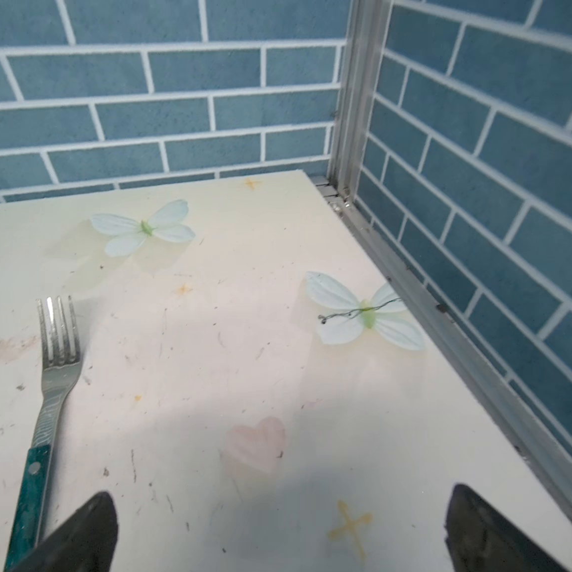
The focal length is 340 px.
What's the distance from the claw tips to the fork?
My estimate: 216 mm.
